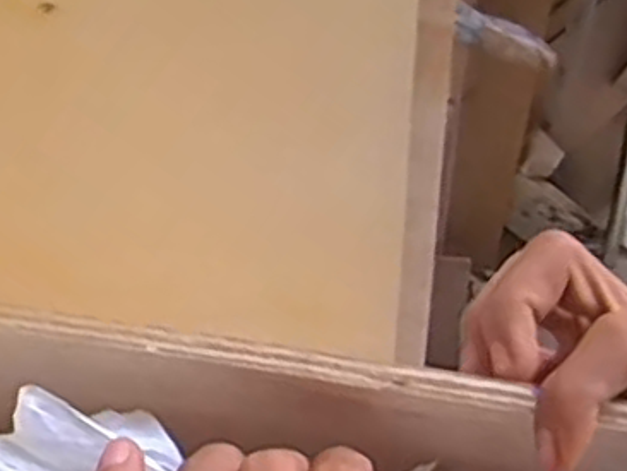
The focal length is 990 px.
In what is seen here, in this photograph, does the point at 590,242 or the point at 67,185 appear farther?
the point at 590,242

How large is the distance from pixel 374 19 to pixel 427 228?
263 mm

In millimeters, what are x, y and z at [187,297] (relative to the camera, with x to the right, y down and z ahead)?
(-134, 66, 1074)

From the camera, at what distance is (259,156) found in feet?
3.405

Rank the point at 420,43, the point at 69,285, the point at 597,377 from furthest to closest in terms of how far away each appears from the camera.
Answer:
1. the point at 69,285
2. the point at 420,43
3. the point at 597,377

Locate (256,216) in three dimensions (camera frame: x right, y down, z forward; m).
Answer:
(-0.061, -0.020, 1.062)

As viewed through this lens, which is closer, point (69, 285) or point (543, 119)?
point (69, 285)

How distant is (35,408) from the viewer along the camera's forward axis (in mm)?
313

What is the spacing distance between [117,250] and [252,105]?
21.3 cm

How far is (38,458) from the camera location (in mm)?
317

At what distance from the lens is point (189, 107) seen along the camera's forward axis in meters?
1.011

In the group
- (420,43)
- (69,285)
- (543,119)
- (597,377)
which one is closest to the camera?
(597,377)

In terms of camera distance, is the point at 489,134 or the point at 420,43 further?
the point at 489,134

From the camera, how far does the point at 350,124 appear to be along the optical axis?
3.316 ft

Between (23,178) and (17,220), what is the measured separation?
44mm

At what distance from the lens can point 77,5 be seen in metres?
0.951

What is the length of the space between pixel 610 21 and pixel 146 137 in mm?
661

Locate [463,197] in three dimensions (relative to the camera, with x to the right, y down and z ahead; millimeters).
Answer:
(226, -57, 1486)

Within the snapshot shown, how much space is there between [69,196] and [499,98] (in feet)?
2.038

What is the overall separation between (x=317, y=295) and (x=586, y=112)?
53.8cm

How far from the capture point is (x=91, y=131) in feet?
3.327

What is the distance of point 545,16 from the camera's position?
4.192 ft

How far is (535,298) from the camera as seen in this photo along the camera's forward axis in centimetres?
32.0
